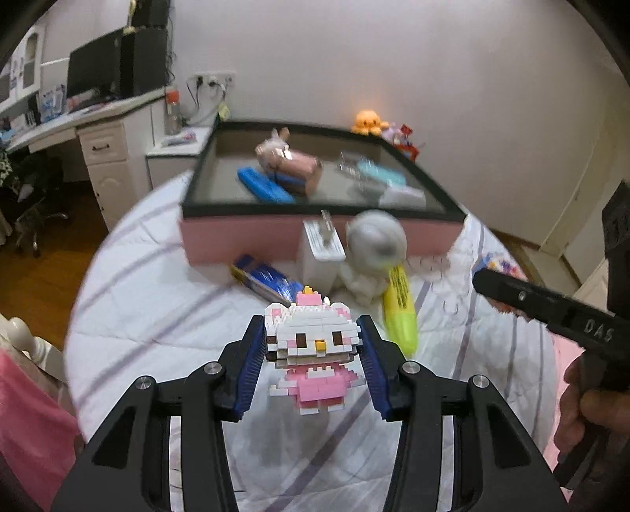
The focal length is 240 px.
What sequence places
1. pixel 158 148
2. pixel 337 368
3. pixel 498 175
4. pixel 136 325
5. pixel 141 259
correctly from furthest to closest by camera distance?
pixel 498 175 > pixel 158 148 > pixel 141 259 > pixel 136 325 > pixel 337 368

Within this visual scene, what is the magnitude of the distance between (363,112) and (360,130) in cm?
11.2

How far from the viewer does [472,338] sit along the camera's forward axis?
17.8 cm

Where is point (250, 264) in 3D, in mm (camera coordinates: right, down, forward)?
(-44, 4, 181)

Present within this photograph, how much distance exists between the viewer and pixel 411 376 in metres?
0.070

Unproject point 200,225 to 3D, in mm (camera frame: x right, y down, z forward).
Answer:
(-79, -25, 162)

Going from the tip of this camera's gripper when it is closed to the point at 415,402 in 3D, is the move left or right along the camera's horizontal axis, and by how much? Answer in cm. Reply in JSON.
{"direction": "right", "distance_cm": 3.2}

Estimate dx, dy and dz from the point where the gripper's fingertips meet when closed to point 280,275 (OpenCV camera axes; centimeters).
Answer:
(-2.1, -2.3, 4.9)

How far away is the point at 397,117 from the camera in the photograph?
1.198 metres

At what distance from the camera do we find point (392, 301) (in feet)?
0.605

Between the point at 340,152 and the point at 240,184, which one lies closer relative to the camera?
the point at 240,184

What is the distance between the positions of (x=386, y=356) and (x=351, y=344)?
17 millimetres

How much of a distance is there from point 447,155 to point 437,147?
0.364 ft

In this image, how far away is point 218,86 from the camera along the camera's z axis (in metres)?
1.005

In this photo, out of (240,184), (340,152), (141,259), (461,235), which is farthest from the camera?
(340,152)

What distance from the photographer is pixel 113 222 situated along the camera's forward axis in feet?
3.252

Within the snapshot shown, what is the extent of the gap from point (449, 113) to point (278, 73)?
1.056m

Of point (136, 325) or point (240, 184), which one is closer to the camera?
point (136, 325)

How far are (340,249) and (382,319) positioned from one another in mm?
68

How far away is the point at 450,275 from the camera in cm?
23.4

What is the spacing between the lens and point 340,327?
3.89 inches

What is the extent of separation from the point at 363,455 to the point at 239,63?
1477 millimetres

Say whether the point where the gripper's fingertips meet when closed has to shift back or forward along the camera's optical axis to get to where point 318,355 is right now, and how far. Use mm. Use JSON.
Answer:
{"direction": "back", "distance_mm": 40}

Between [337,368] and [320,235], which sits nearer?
[337,368]

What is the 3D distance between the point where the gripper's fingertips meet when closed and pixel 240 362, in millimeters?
55

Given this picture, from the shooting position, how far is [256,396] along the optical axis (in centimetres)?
12.4

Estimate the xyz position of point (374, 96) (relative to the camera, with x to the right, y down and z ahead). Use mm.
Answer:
(366, -914, 1109)
